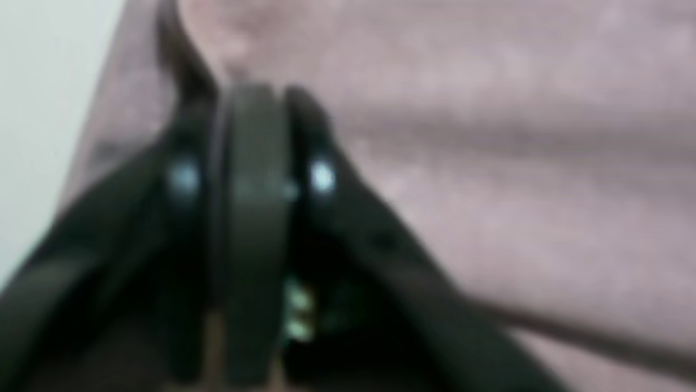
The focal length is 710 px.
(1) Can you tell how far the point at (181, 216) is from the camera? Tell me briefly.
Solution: Somewhere near 9.5 centimetres.
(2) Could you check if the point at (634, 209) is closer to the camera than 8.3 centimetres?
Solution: no
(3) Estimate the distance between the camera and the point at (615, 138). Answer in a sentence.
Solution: I'd say 14.7 centimetres.
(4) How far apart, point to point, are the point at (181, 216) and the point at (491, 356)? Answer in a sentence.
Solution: My estimate is 4.4 centimetres.
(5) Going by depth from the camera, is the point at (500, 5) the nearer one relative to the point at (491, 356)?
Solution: no
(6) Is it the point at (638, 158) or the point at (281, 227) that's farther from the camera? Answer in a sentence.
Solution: The point at (638, 158), it's more distant.
